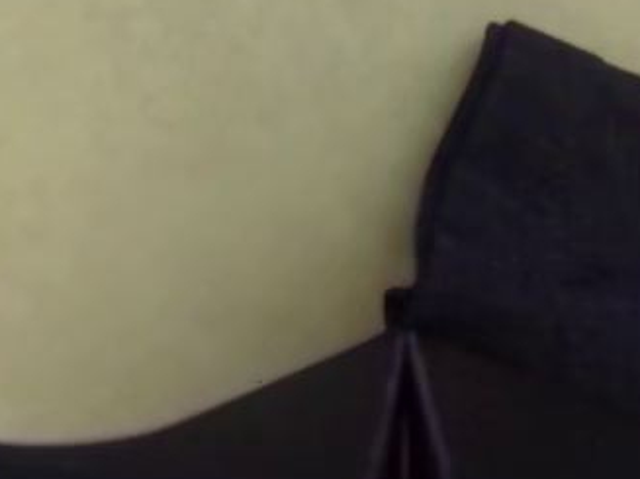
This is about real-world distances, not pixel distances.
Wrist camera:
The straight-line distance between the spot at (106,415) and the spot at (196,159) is 62 millimetres.
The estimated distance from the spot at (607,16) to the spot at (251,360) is 134 millimetres.
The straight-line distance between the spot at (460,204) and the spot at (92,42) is 99 millimetres.
